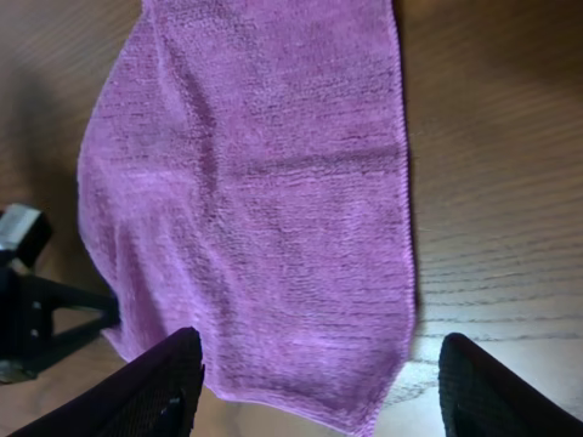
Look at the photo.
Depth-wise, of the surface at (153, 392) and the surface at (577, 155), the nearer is the surface at (153, 392).
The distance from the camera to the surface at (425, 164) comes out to 19.9 cm.
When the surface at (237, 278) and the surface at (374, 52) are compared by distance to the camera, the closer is the surface at (374, 52).
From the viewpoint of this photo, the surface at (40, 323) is 31.3 cm away.
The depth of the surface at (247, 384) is 28.0 cm.
